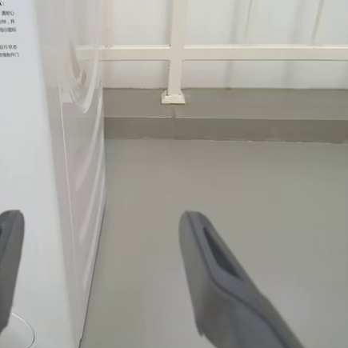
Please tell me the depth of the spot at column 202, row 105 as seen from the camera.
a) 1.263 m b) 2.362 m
a)
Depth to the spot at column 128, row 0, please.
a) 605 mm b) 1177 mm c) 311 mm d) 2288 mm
b)
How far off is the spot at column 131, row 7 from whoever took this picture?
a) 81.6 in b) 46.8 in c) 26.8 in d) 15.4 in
b)
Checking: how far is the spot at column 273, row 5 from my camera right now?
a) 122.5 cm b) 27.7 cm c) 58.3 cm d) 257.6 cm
a)
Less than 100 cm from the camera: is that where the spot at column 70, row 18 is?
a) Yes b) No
a)
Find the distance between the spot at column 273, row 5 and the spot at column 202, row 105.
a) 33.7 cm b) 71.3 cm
a)
